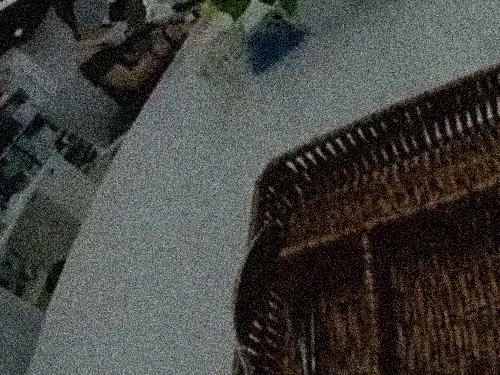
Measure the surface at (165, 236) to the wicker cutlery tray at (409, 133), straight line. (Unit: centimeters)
32.4
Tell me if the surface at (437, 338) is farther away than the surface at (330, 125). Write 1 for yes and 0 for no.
0
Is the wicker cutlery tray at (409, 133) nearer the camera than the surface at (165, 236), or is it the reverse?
wicker cutlery tray at (409, 133)
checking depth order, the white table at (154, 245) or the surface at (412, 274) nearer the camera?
surface at (412, 274)
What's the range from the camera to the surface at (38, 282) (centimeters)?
289.7
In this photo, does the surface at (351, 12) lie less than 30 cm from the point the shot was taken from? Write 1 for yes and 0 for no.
0
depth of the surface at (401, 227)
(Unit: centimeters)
19.0
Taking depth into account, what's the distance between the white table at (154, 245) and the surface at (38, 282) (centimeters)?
315.9
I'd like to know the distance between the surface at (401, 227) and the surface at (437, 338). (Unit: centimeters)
6.6
